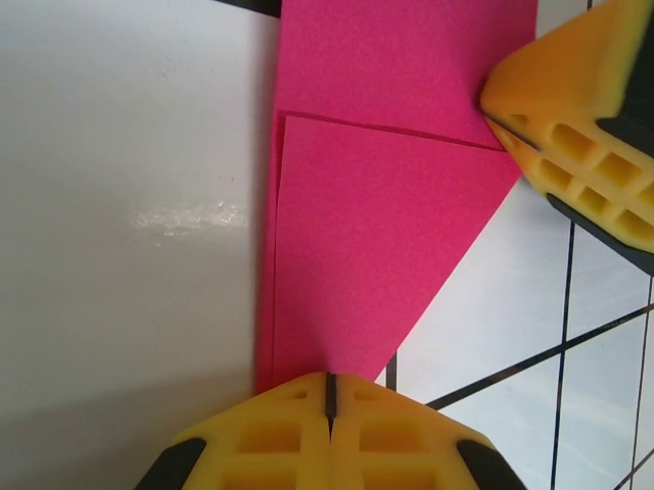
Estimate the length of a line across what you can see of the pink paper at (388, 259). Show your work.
Physical size ≈ 6.1 cm
Endpoints: (377, 372), (402, 135)
Size in the image = sqrt((402 - 377)^2 + (372 - 135)^2) = 238 px
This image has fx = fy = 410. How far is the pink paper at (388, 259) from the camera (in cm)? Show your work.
Depth = focal length * physical size / size in the image = 410 * 6.1 / 238 = 10.5 cm
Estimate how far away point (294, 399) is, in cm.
7.9
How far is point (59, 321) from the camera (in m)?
0.064
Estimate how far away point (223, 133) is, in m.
0.076
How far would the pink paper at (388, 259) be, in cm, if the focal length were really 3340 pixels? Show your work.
Depth = focal length * physical size / size in the image = 3340 * 6.1 / 238 = 85.6 cm
